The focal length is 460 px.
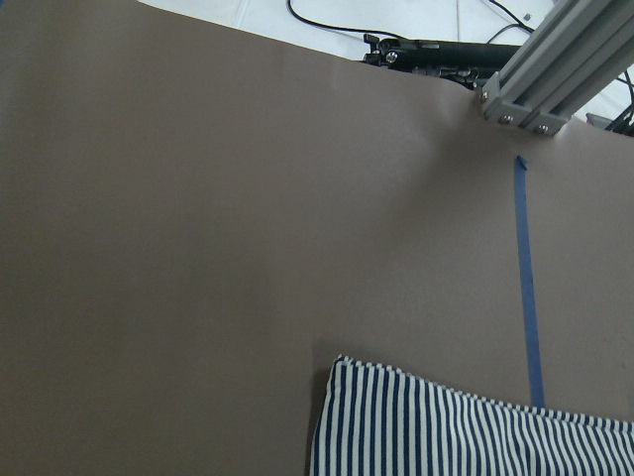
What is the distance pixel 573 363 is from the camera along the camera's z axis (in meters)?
0.315

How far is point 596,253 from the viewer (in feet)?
1.170

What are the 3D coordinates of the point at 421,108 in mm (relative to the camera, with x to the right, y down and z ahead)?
(84, -106, 371)

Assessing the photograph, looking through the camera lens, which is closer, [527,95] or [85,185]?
[85,185]

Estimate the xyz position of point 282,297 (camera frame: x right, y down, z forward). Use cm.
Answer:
(-2.1, 3.5, 28.4)

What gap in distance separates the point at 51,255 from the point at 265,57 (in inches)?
8.17

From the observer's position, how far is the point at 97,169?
287 mm

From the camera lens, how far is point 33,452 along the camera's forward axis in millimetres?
224

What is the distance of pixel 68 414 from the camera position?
0.768 ft

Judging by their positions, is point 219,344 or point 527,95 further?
point 527,95

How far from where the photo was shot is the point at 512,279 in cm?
32.9

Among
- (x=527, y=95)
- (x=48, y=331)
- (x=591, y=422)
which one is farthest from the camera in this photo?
(x=527, y=95)

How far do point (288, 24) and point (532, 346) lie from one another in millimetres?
416

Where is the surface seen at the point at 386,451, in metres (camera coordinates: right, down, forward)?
(0.039, 0.120, 0.261)

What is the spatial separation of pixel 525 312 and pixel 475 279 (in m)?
0.041

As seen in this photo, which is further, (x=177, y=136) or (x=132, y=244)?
(x=177, y=136)

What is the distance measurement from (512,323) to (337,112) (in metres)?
0.197

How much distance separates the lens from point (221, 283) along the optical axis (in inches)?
10.96

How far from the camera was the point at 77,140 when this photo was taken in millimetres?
291

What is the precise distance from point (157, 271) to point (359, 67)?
0.226 m

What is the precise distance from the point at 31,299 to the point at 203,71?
0.625 feet

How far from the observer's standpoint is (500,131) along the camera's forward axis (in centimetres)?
38.2

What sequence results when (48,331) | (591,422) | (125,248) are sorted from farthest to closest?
(591,422)
(125,248)
(48,331)
